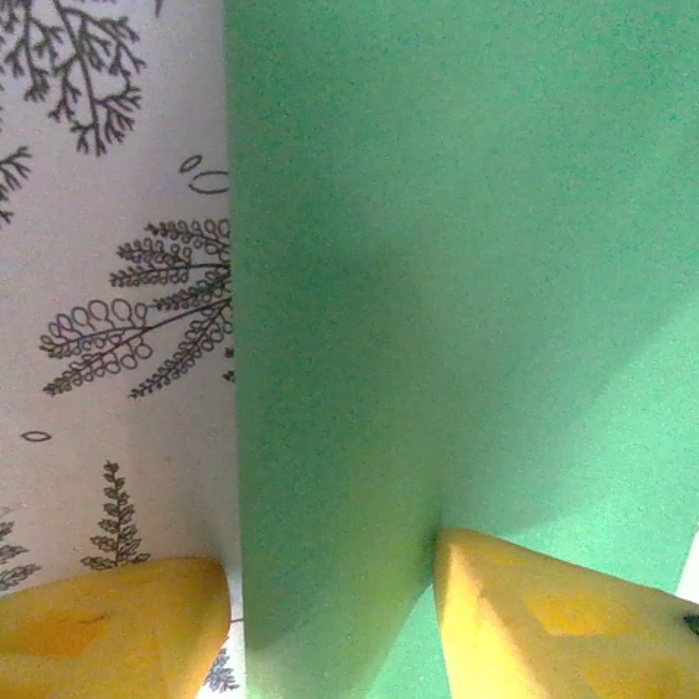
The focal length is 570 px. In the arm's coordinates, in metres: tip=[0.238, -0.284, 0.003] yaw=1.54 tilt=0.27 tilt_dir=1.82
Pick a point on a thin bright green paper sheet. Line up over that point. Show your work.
Thin bright green paper sheet: at (500, 204)
Spot straight below the gripper: (316, 561)
Gap right in the image ≈ 0.025 m
Gap up in the image ≈ 0.057 m
Image right, in the arm's axes = (cos(yaw), sin(yaw)) = (cos(1.54), sin(1.54)) = (0.031, 1.000)
Image up, in the arm's axes = (-sin(yaw), cos(yaw)) = (-1.000, 0.031)
Move = gap right × image right + gap up × image up = 0.025 × (0.031, 1.000) + 0.057 × (-1.000, 0.031) = (-0.056, 0.027) m
New position = tip + move = (0.238, -0.284) + (-0.056, 0.027) = (0.182, -0.257) m
Distance to move = √((-0.056)² + 0.027²) = 0.062 m
Lined up before the move (within 0.02 m)? 0.062 ≥ 0.02, so no
